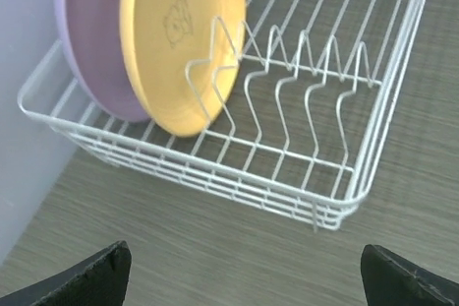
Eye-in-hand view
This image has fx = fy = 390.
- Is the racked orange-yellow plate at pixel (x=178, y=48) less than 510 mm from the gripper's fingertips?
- yes
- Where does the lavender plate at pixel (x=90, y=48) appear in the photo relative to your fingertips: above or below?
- above
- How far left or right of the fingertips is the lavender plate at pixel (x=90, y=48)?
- 138 mm to the left
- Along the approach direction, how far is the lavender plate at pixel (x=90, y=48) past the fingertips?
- ~233 mm
